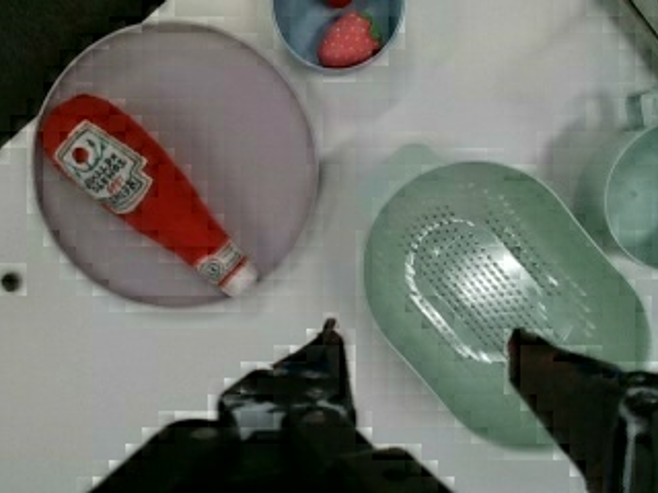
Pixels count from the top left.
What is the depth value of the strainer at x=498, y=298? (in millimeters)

570 mm.

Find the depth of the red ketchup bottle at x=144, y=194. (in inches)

19.7 in.

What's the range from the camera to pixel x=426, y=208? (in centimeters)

55.6 cm.

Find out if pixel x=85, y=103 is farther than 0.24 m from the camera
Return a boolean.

True

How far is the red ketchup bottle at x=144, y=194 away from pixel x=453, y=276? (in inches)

10.8 in.

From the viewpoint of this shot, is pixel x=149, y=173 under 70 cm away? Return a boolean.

True

